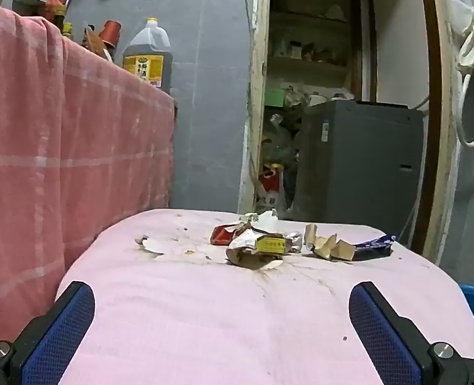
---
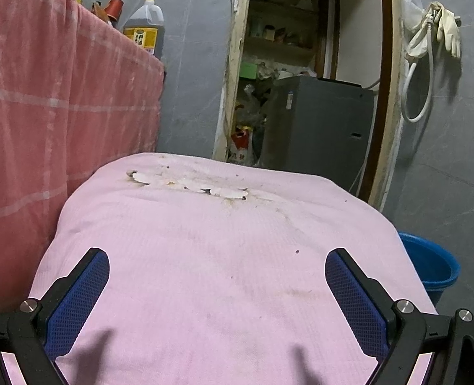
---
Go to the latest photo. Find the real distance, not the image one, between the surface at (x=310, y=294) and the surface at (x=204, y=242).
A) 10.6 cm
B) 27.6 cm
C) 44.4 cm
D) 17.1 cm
A)
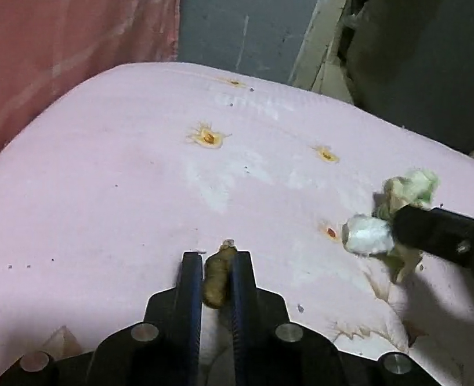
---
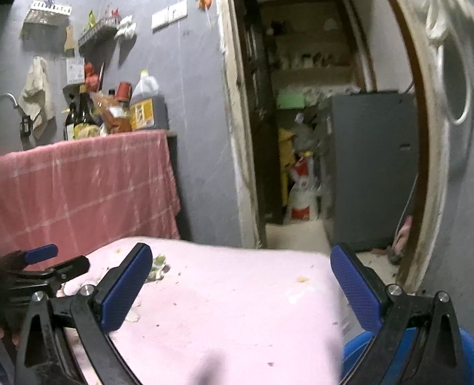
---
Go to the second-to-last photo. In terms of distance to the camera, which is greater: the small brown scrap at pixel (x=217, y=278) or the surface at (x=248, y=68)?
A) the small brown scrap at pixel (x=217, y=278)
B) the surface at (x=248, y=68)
B)
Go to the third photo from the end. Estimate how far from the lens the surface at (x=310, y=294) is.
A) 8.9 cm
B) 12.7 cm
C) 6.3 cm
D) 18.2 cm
D)
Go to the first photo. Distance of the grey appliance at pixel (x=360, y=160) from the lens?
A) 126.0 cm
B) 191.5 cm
A)
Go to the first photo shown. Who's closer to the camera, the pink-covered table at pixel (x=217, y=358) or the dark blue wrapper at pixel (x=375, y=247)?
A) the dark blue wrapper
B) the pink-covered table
B)
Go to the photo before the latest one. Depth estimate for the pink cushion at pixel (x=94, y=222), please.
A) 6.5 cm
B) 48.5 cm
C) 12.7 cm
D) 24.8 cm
C)
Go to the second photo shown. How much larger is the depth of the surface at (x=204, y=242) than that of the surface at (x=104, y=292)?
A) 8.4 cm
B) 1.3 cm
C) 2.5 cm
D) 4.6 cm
A)
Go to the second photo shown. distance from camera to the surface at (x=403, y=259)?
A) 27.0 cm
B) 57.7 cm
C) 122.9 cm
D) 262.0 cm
A)
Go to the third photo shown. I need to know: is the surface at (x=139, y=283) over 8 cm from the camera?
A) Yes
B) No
A)
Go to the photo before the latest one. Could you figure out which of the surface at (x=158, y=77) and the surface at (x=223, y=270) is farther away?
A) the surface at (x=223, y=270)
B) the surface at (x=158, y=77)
B)
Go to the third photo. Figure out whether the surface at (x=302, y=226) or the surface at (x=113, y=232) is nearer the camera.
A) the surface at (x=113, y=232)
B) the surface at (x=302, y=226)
A)
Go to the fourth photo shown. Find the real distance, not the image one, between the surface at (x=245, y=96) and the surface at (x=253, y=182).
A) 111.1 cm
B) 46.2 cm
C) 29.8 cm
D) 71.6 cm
C)
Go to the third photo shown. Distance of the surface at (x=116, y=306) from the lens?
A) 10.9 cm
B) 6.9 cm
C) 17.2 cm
A)
